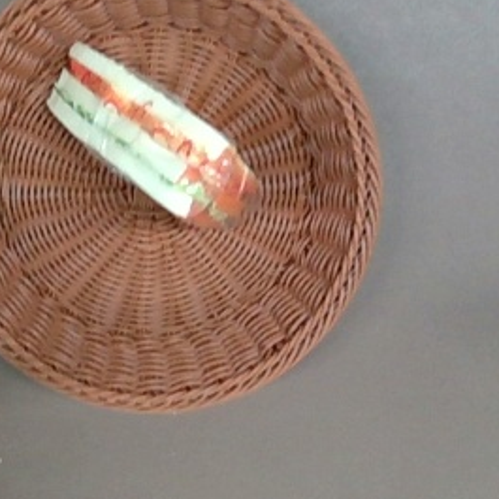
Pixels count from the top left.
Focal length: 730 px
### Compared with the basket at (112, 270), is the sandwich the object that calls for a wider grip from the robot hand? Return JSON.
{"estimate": "no"}

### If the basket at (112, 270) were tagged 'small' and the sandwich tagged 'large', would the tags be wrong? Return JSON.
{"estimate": "yes"}

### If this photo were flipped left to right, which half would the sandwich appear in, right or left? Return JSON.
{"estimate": "right"}

